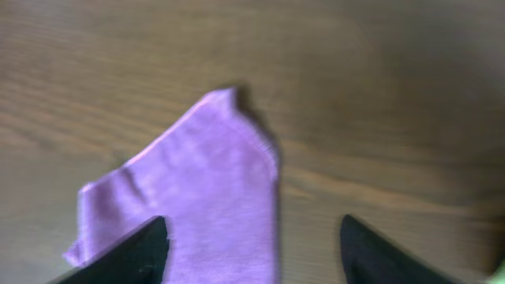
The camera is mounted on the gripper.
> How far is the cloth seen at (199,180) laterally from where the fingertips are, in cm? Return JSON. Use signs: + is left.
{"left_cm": 5.1}
